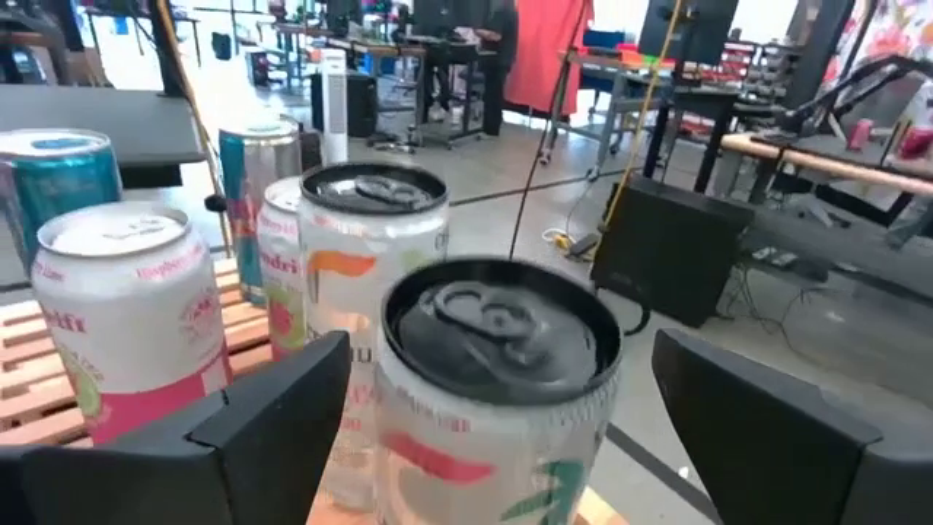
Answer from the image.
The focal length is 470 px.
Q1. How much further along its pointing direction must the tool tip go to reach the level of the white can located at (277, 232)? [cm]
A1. The white can located at (277, 232) is 14 centimeters ahead.

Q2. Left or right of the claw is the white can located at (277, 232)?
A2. Pretty sure it's left.

